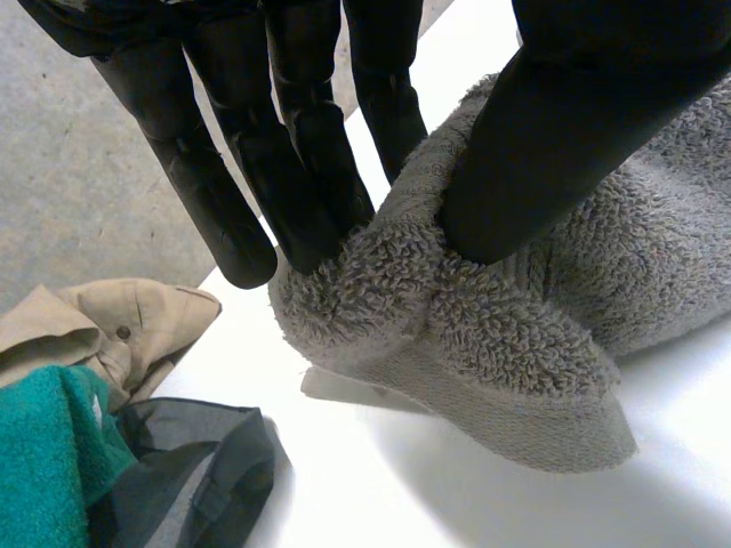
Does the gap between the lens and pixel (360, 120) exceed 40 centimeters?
Yes.
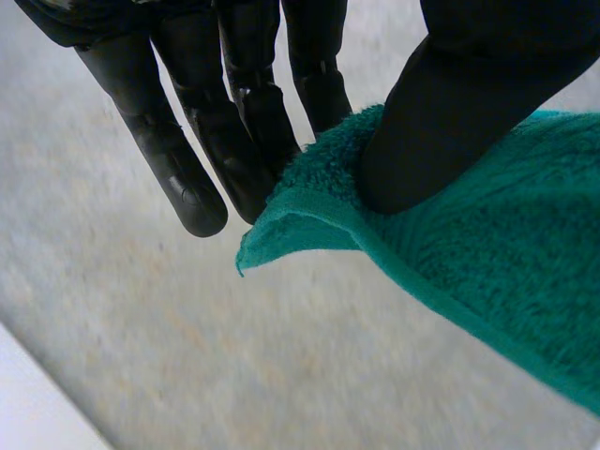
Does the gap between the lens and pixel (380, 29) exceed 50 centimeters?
Yes.
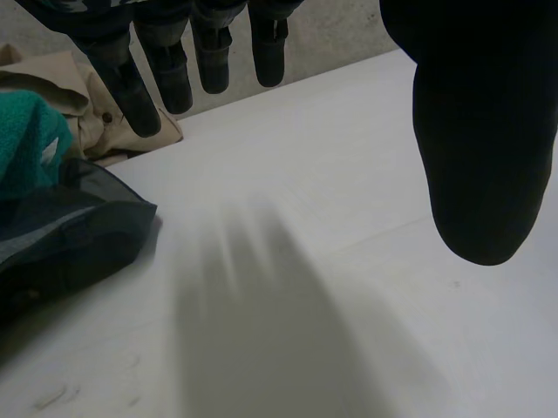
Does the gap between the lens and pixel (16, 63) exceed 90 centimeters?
No.
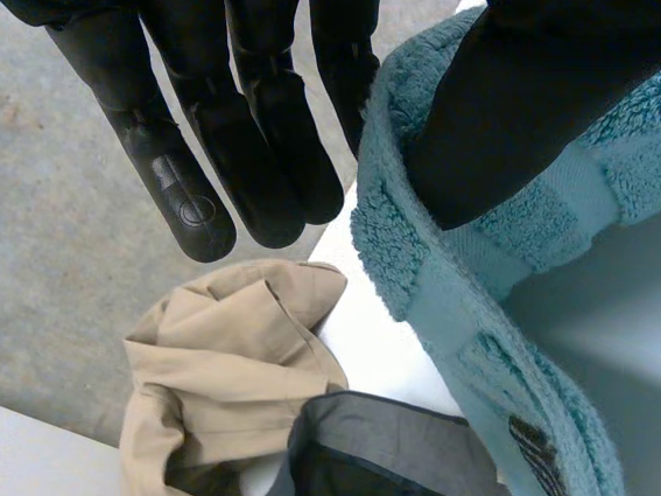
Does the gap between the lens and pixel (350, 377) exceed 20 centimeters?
Yes.
